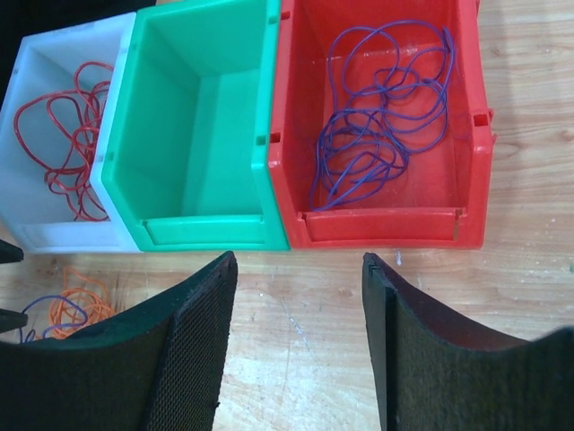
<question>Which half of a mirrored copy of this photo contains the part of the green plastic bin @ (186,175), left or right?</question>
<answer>Right.</answer>
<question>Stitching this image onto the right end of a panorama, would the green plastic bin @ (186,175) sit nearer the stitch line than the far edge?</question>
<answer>Yes.</answer>
